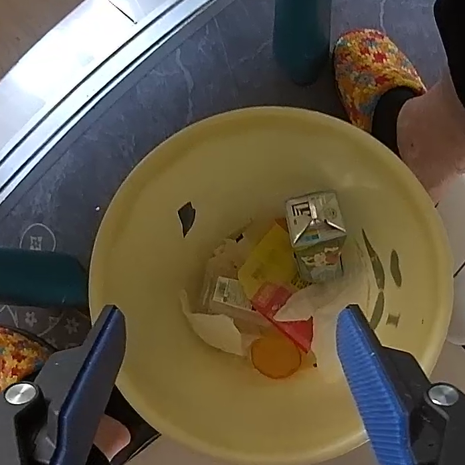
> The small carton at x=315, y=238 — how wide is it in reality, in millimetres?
46 millimetres
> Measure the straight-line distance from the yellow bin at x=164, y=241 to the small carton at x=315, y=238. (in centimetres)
12.1 centimetres
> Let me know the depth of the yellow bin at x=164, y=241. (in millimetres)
332 millimetres
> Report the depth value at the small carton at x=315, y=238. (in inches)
12.6 inches
